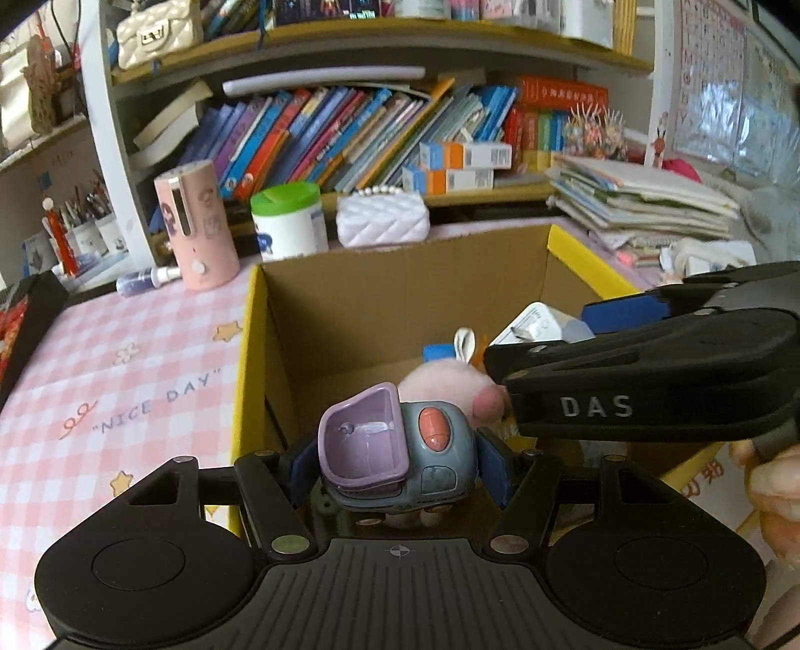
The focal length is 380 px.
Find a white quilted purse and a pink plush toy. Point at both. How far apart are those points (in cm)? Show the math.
White quilted purse: at (383, 220), depth ~ 47.1 cm
Pink plush toy: at (450, 385), depth ~ 20.9 cm
Offset in the image plane ~ 19.3 cm
Depth offset = 47.1 - 20.9 = 26.2 cm
Straight-line distance = sqrt(offset in the image plane**2 + depth offset**2) = sqrt(19.3**2 + 26.2**2) = 32.5 cm
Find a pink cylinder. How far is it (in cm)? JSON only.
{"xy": [198, 233], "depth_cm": 40.1}
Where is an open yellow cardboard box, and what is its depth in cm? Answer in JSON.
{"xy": [250, 350], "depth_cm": 18.0}
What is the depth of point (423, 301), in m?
0.292
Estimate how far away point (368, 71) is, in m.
0.450
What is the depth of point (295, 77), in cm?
41.9
